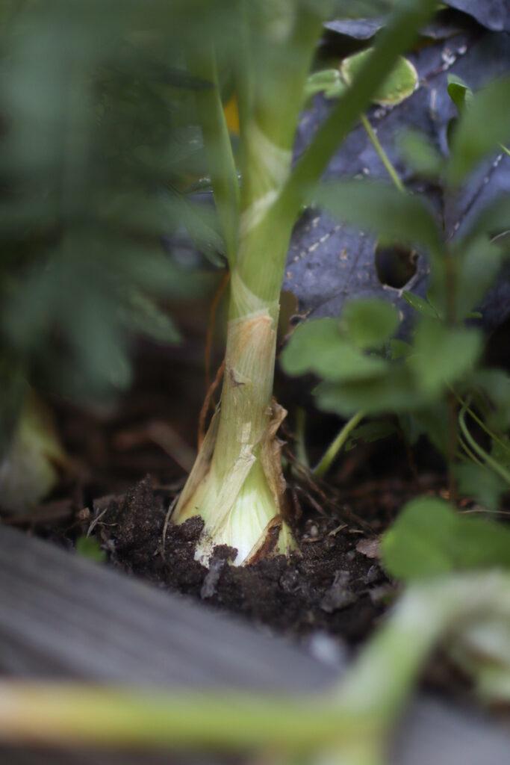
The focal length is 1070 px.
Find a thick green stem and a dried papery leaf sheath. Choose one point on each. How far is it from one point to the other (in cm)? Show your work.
Thick green stem: at (255, 308), depth ~ 37.9 cm
Dried papery leaf sheath: at (243, 446), depth ~ 39.1 cm
Gap in the image plane ~ 5.0 cm
Depth gap = 39.1 - 37.9 = 1.2 cm
Straight-line distance = sqrt(gap in the image plane**2 + depth gap**2) = sqrt(5.0**2 + 1.2**2) = 5.1 cm
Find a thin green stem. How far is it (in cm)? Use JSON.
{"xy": [218, 149], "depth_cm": 37.0}
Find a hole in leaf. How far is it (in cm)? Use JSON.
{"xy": [394, 264], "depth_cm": 50.3}
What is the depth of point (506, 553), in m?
0.30
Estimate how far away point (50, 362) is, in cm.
35.7
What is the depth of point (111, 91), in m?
0.34
